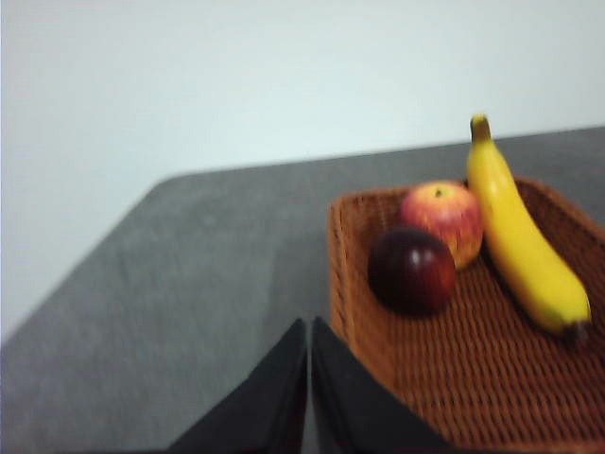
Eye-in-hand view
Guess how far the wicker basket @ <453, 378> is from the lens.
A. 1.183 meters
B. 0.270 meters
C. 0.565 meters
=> B
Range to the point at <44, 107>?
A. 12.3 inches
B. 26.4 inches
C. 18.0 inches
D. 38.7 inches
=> B
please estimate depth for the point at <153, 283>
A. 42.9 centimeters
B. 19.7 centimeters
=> A
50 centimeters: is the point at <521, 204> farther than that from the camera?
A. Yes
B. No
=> B
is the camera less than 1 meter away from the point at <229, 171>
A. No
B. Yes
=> B
